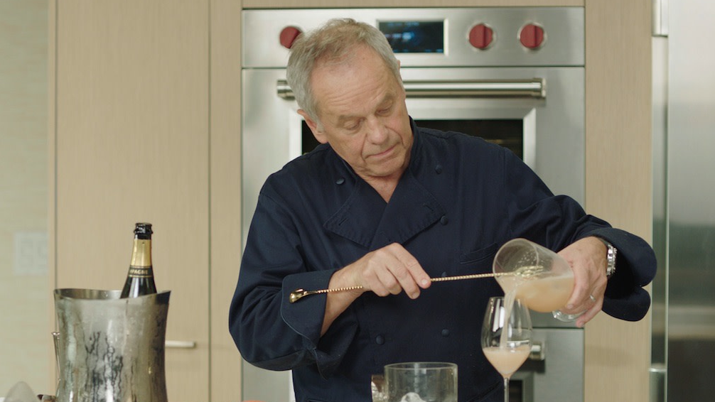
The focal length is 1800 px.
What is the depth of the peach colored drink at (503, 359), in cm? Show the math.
Endpoints: (482, 349), (530, 349)
Physical span ≈ 8.3 cm
Apparent span = 530 − 482 = 48 px
Distance from the camera = focal length × physical span ÷ apparent span = 1800 × 8.3 ÷ 48 = 311.3 cm
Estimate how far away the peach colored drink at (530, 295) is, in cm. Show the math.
Endpoints: (497, 281), (574, 279)
Physical span ≈ 13.5 cm
Apparent span = √((574 − 497)² + (281 − 279)²) = 77 px
Distance from the camera = focal length × physical span ÷ apparent span = 1800 × 13.5 ÷ 77 = 315.6 cm
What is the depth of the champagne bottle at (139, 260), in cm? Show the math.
Endpoints: (138, 222), (138, 297)
Physical span ≈ 13.2 cm
Apparent span = 297 − 222 = 75 px
Distance from the camera = focal length × physical span ÷ apparent span = 1800 × 13.2 ÷ 75 = 316.8 cm
